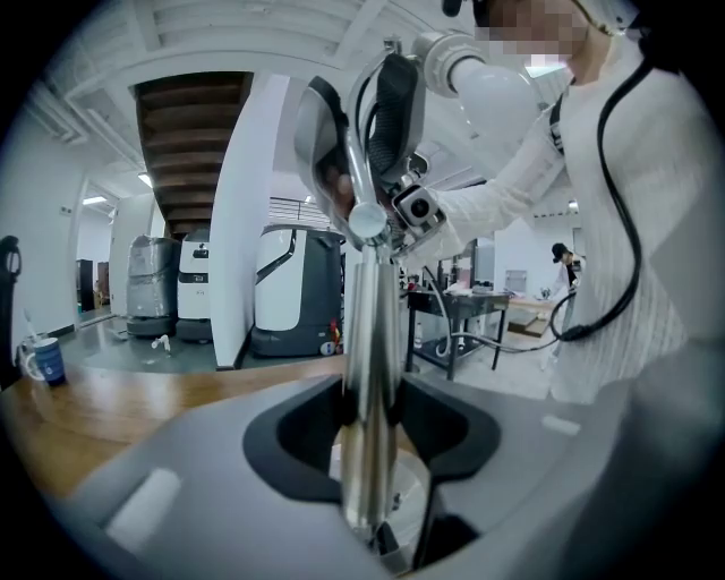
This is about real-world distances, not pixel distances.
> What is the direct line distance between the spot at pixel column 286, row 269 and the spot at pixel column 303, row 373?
37.5 inches
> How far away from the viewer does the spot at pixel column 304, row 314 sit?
47.4 inches
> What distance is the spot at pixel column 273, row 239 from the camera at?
44.7 inches
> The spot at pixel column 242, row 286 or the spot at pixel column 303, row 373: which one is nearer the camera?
The spot at pixel column 303, row 373
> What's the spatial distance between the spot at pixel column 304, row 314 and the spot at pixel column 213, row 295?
24.0 inches
